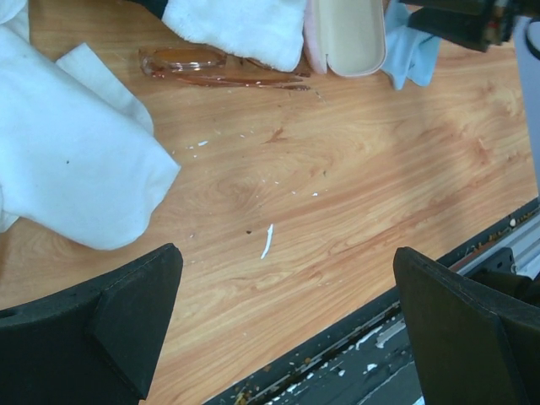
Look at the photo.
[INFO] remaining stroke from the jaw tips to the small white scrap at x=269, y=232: 0.12 meters
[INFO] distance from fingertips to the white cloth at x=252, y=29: 0.16 meters
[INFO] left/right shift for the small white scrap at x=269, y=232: Left 0.02 meters
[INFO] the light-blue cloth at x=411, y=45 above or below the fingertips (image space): Above
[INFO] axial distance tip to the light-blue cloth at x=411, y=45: 0.34 meters
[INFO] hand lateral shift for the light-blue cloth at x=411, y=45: Right 0.14 meters
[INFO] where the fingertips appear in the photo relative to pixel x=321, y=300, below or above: Above
